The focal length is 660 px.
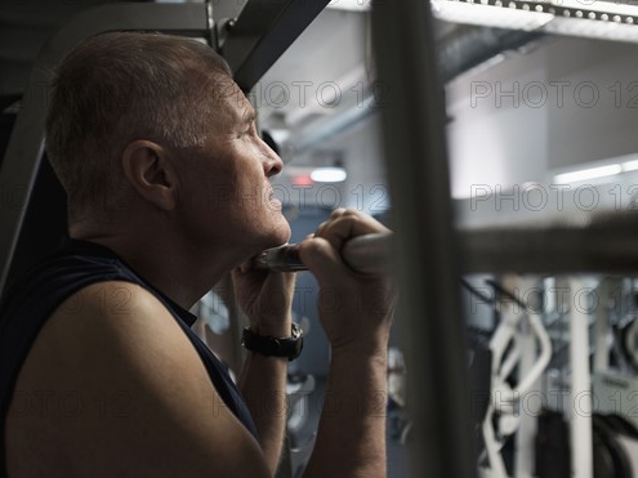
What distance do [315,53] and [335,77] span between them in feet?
1.18

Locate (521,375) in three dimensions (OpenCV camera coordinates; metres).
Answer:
(1.29, 0.87, 4.19)

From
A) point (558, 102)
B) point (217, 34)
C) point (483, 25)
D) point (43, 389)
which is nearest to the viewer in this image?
point (43, 389)

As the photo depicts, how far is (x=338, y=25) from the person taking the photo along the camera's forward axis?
4.96 meters

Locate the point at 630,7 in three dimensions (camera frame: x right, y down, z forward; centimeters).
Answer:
(63, -47, 132)

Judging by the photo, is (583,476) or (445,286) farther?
(583,476)

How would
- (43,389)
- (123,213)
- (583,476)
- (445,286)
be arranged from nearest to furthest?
(445,286), (43,389), (123,213), (583,476)

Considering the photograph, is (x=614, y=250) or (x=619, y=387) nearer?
(x=614, y=250)

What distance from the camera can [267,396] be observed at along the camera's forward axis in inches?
48.1

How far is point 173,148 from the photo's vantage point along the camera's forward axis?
88 centimetres

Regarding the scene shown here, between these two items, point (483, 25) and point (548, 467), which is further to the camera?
point (548, 467)

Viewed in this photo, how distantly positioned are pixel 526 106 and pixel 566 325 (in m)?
2.71

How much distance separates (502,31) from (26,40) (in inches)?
109

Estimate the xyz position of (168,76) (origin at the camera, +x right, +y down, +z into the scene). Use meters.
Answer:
(-0.20, -0.22, 0.89)

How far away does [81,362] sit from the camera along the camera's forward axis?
65 cm

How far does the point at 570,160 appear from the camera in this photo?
20.3 ft

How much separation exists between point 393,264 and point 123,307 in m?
0.35

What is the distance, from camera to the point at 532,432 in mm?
4044

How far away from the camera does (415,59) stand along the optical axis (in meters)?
0.42

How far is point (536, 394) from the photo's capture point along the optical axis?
436cm

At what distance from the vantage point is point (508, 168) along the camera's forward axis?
6.83 meters

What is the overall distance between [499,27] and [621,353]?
233 cm

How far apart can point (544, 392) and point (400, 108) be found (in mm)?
4408
